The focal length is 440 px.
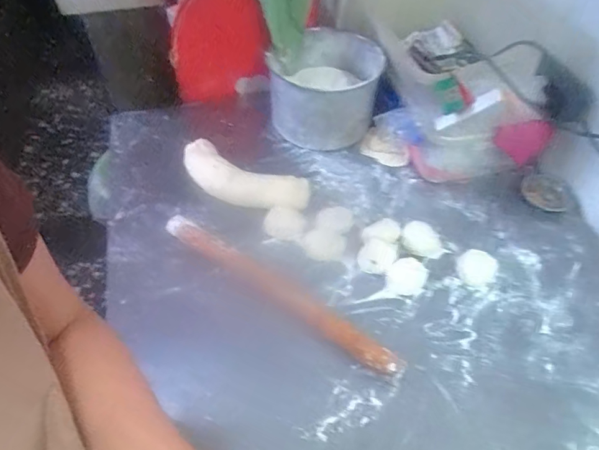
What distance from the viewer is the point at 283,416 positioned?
21.63 inches

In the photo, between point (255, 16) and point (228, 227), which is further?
point (255, 16)

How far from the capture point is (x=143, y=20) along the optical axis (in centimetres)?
131.6

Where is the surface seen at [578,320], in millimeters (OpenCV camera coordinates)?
(395, 135, 623)

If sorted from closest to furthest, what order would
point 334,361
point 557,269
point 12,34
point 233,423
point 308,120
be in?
point 233,423
point 334,361
point 557,269
point 308,120
point 12,34

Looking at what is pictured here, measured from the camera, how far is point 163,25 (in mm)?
1301

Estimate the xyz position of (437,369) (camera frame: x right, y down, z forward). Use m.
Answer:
(0.183, 0.192, 0.585)

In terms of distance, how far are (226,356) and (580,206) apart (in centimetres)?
60.8

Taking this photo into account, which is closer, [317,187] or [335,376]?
[335,376]

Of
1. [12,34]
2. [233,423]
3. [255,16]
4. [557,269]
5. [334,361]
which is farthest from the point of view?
[12,34]

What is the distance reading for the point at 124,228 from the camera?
2.369 ft

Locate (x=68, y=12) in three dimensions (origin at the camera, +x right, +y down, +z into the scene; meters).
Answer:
(-0.710, -0.653, 1.353)

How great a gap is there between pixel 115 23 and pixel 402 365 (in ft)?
4.266

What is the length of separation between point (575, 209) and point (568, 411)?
33.2 cm

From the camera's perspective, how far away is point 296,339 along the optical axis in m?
0.623

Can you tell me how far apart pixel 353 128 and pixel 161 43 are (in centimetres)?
80.0

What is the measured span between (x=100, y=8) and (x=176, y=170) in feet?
2.813

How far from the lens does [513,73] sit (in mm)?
607

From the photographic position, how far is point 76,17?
4.412ft

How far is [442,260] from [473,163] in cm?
18.3

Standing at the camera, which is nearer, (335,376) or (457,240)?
(335,376)

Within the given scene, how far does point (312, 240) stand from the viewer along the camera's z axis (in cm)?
71.3

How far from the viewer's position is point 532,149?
0.748 meters
